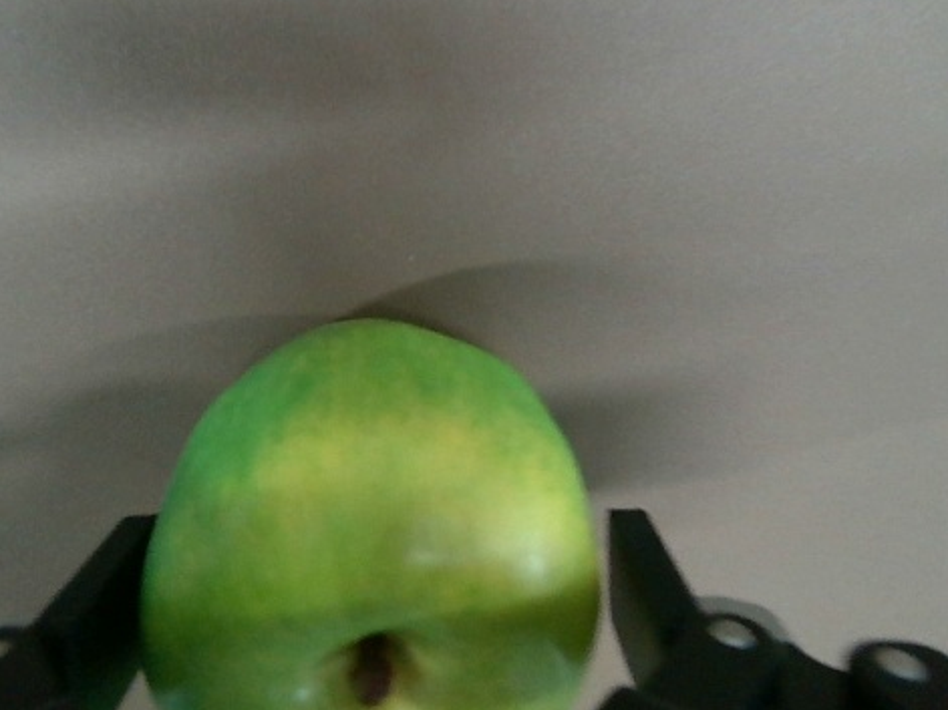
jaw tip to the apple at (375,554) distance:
59 millimetres
